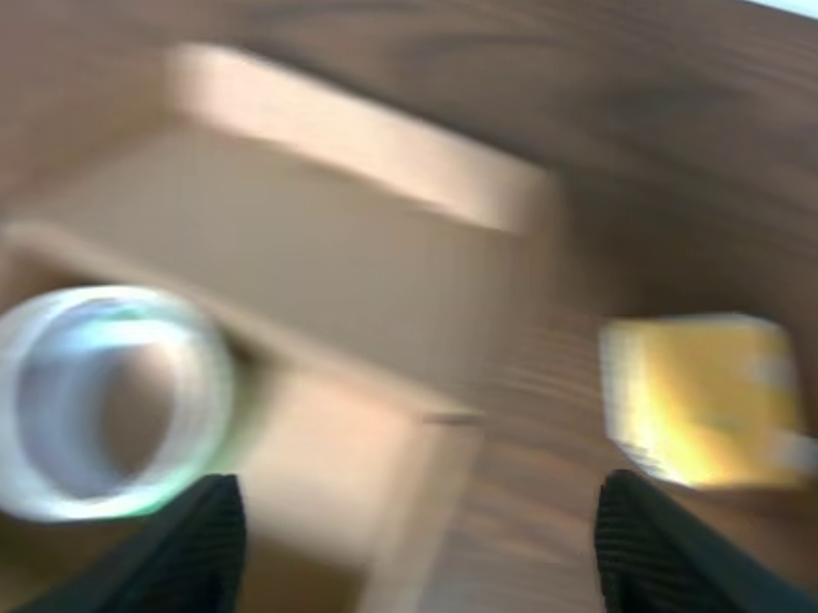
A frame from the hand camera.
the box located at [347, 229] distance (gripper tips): 0.21 m.
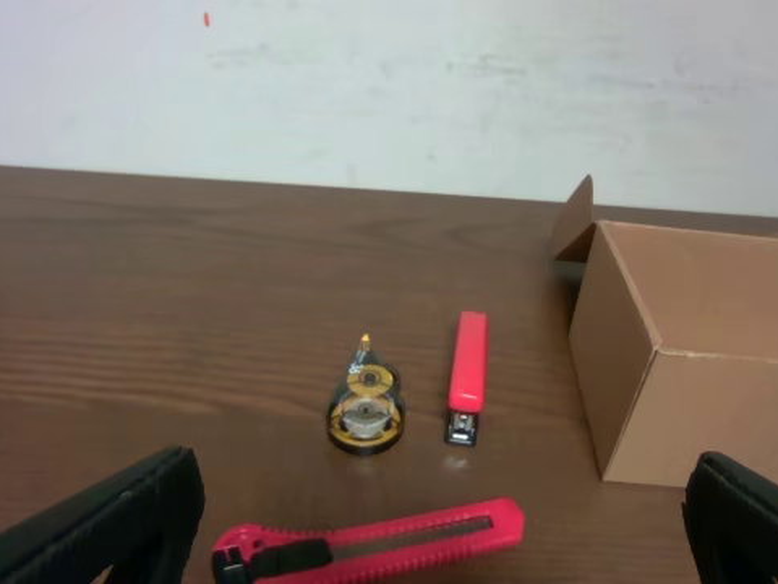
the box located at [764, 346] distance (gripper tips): 0.39 m.
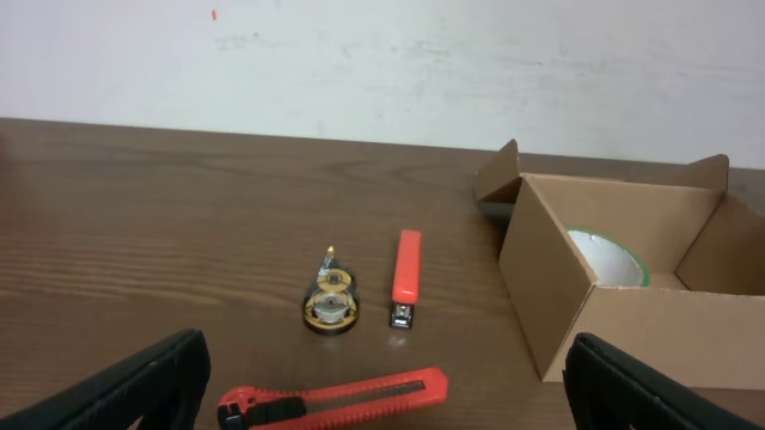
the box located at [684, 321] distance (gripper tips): 0.24 m.
